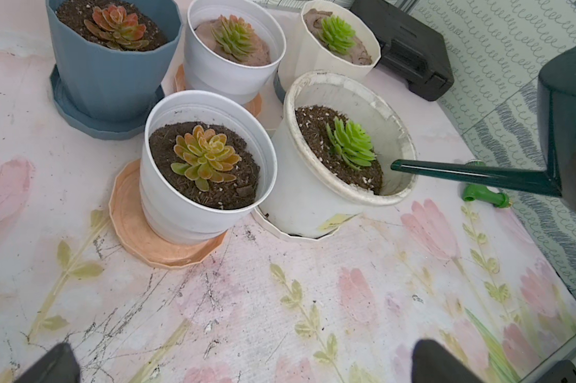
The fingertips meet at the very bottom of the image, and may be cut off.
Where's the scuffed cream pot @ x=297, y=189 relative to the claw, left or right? Right!
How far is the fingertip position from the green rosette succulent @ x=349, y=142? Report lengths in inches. Roughly 12.9 inches.
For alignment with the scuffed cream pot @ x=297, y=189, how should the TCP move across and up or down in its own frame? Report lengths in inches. The sideways and vertical offset from the gripper's axis to the scuffed cream pot @ x=297, y=189 is 2.2 inches to the right and 4.0 inches down.
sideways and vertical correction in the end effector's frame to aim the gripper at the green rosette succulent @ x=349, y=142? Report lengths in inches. Move the gripper 4.6 inches to the right and 2.7 inches down.
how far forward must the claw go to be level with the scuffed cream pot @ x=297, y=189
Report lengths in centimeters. It's 25.7 centimeters.
